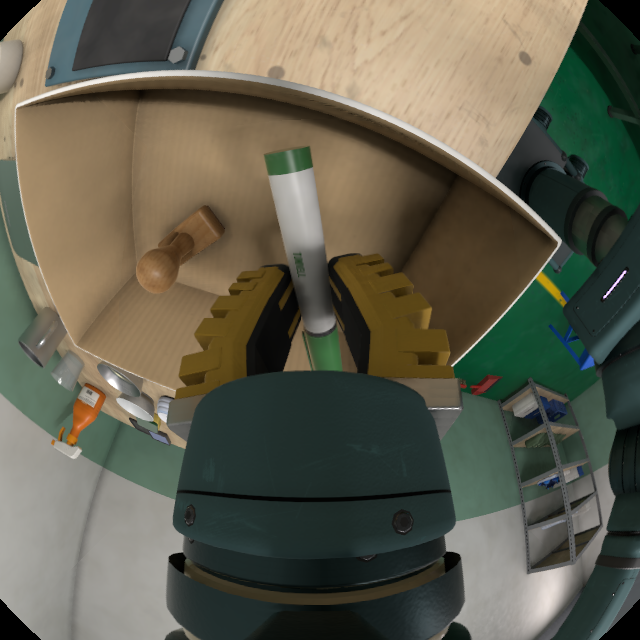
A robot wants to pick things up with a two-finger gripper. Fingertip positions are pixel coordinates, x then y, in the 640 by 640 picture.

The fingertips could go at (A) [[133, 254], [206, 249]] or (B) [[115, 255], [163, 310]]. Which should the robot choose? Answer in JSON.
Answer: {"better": "A", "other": "misses"}

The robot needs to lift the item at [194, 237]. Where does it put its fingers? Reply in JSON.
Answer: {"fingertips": [[148, 232], [189, 284]]}

